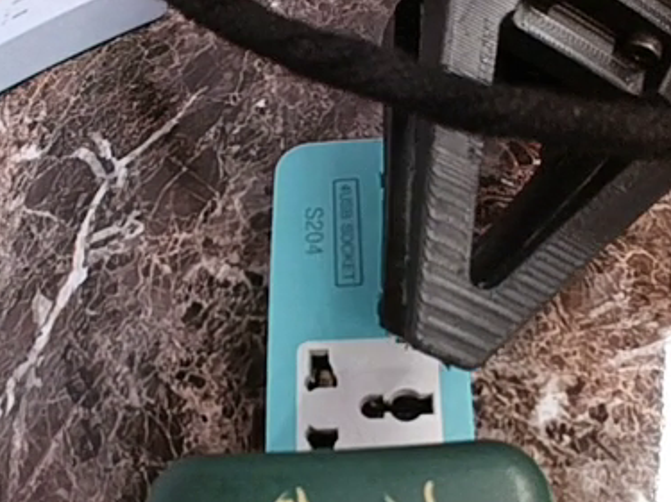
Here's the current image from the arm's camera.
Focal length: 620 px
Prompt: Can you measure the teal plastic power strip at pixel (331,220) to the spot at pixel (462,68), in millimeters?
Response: roughly 74 millimeters

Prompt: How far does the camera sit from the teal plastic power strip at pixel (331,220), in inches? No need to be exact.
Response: roughly 6 inches

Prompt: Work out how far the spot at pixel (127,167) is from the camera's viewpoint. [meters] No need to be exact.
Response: roughly 0.22 meters

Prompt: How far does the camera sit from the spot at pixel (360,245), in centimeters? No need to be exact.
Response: roughly 16 centimeters

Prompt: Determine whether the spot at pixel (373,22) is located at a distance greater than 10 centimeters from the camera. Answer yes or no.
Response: yes

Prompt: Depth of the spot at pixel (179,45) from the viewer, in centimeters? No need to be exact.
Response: roughly 25 centimeters

